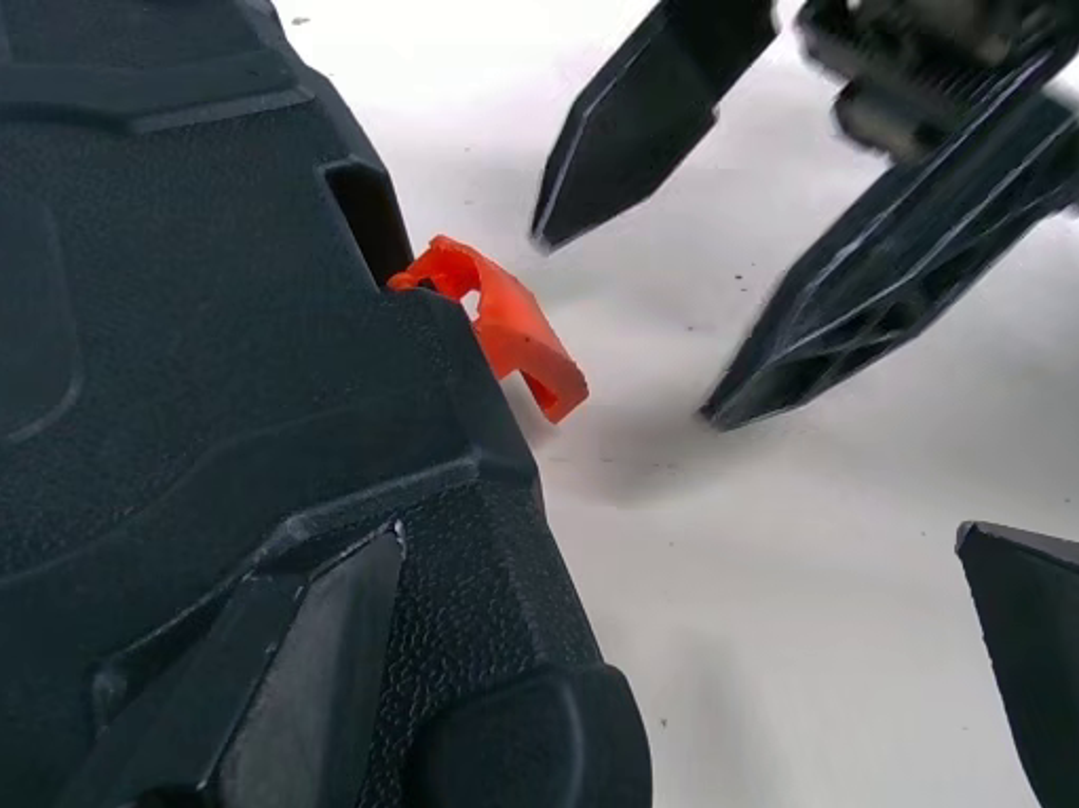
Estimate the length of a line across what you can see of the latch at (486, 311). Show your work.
Actual size ≈ 4.4 cm
Edge pixels: (420, 255), (586, 395)
Size in the image = √((586 - 420)² + (395 - 255)²) = 217 px
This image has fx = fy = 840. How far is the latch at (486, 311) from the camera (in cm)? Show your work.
Depth = focal length · actual size / size in the image = 840 · 4.4 / 217 = 17.0 cm
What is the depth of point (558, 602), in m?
0.106
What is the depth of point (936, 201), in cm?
13.1
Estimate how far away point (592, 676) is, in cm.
9.6
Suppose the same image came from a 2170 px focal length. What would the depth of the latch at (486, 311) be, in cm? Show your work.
Depth = focal length · actual size / size in the image = 2170 · 4.4 / 217 = 44.0 cm
